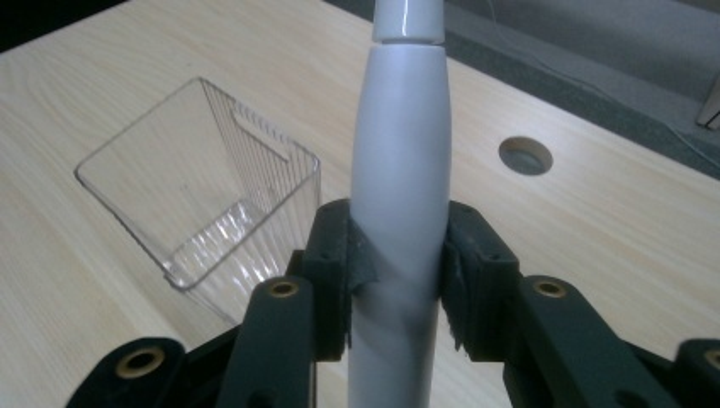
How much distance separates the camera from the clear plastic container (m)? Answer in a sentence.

The depth is 0.285 m.

